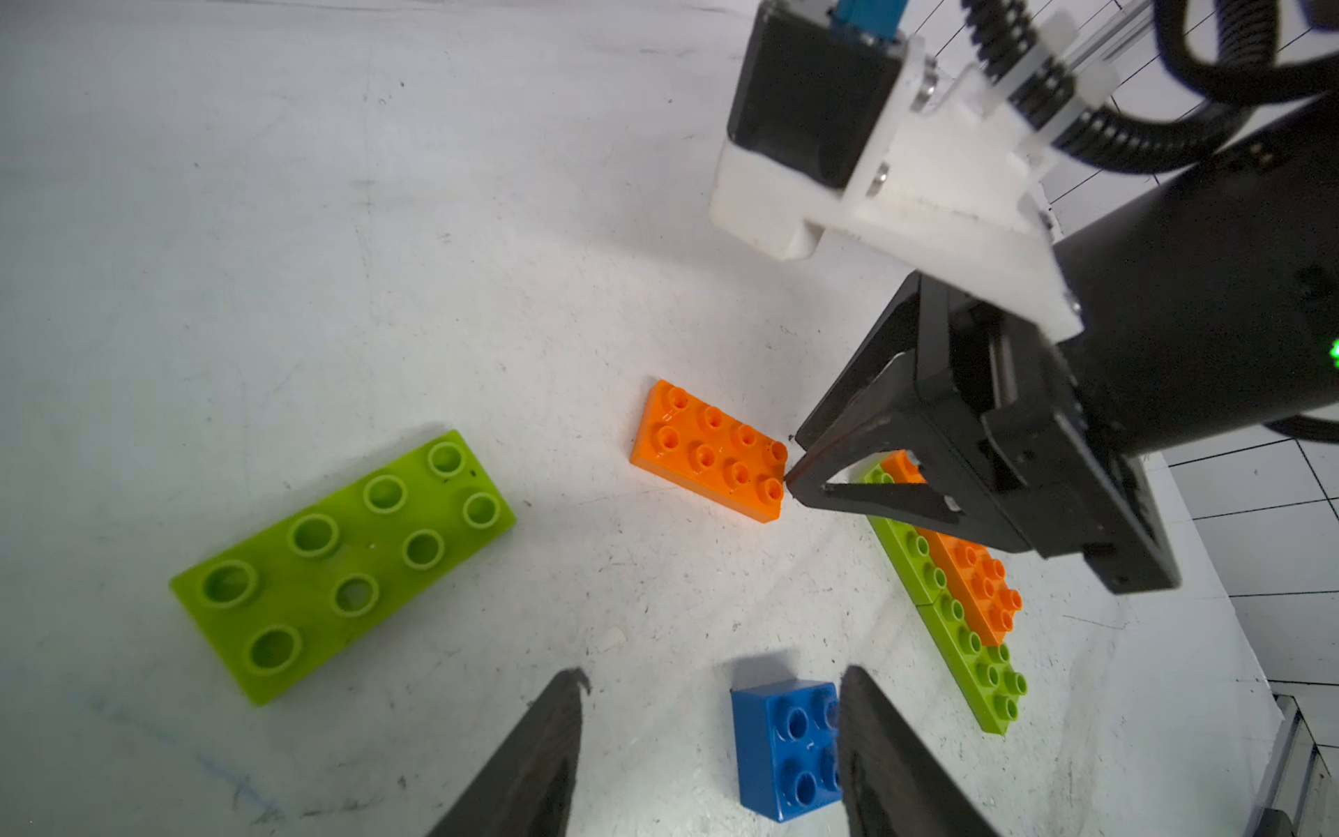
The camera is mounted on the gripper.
> Range to the blue square brick at (785, 746) (centimeters)?
14.6 cm.
> Tell me if the single lime-green brick at (339, 566) is wider than 5 cm.
No.
> Please determine how far apart the single lime-green brick at (339, 566) and the blue square brick at (785, 746) are. [centimeters]
13.3 cm.
